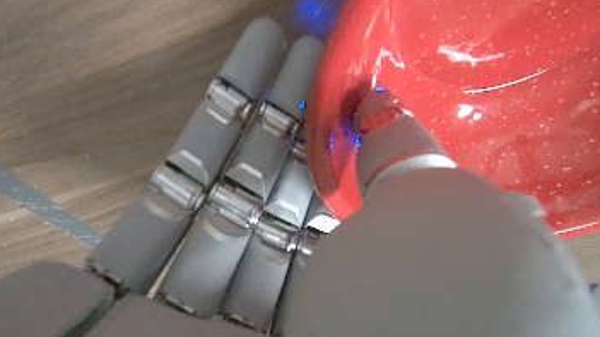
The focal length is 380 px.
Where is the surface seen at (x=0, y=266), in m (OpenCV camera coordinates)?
(-0.211, 0.062, 0.240)

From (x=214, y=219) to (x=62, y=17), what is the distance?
0.270 ft

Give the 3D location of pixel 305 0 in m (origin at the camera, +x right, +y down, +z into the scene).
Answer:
(0.001, -0.049, 0.133)

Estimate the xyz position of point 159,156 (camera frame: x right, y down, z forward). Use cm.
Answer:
(-6.8, -0.5, 17.9)

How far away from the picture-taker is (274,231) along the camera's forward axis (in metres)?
0.11

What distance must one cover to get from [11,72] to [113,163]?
0.06 metres

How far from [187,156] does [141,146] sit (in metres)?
0.08

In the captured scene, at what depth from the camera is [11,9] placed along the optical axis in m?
0.12

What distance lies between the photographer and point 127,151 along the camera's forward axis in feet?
0.57

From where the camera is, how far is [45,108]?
5.84 inches

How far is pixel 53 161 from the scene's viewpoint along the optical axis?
6.73 inches

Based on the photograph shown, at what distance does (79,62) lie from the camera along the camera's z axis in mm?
136

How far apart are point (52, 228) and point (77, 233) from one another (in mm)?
14

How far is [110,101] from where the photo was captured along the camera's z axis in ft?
0.49

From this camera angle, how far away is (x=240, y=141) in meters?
0.11

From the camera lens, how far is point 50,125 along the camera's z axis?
155 millimetres
